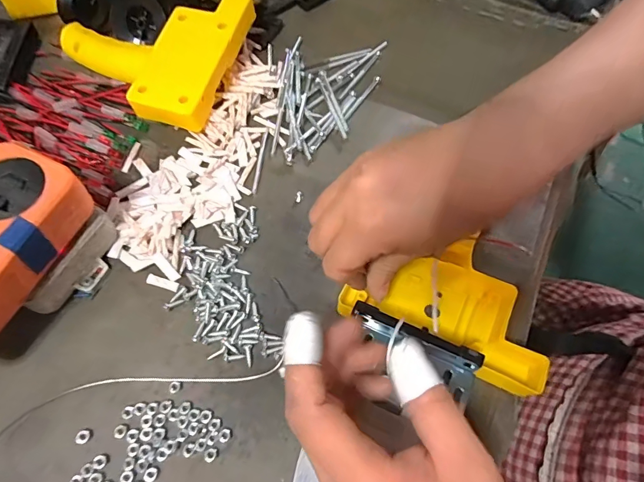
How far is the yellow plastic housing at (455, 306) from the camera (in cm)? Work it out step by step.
Opposite edges: (340, 290), (545, 385)
Real size ≈ 14.9 cm
Size in the image = √((545 - 340)² + (385 - 290)²) = 226 px
Focal length ≈ 410 px
Depth = focal length · real size / size in the image = 410 · 14.9 / 226 = 27.0 cm
